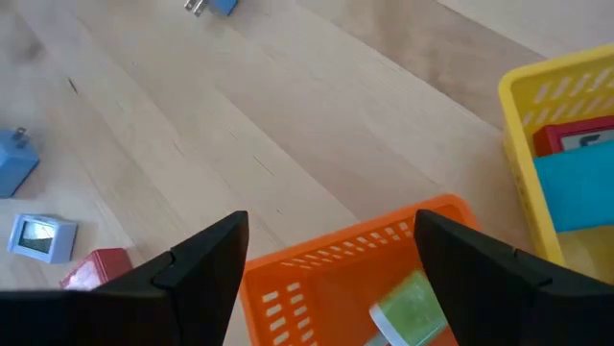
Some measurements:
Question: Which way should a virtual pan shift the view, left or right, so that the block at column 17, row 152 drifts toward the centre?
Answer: Left.

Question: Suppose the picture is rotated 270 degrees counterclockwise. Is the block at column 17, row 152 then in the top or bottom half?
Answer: Top.

